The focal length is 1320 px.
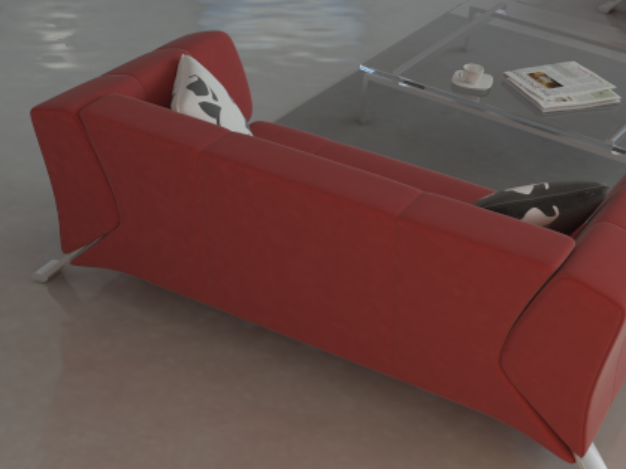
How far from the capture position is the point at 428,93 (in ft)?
17.3

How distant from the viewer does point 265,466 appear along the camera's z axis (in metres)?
3.69

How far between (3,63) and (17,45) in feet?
0.67

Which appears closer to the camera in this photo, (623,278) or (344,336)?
(623,278)

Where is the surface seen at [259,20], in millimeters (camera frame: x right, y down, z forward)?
(-258, -1040, 6388)

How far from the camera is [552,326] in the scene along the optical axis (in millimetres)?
3396

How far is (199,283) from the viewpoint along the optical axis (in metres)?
3.98

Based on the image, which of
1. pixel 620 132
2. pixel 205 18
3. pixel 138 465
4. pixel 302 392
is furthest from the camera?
pixel 205 18

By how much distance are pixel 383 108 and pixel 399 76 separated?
1.32 feet

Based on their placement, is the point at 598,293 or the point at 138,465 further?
the point at 138,465

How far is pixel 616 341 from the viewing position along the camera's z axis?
3349 mm

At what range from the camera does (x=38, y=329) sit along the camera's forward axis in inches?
162

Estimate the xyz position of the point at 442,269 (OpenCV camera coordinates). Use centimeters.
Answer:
(33, 9, 346)

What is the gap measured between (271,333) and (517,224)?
105cm

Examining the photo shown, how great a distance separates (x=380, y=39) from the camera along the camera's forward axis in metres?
6.29

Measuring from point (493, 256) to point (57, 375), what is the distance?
1.38 m

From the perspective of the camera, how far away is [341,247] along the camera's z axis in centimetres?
359

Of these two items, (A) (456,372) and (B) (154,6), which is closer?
(A) (456,372)

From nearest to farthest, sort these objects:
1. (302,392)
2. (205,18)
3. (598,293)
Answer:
(598,293)
(302,392)
(205,18)

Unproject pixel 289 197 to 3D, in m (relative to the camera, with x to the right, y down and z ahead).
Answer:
(-0.06, -0.10, 3.57)

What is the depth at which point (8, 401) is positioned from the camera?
3810 millimetres

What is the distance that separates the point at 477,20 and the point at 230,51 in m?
1.67

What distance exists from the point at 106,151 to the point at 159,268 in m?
0.42
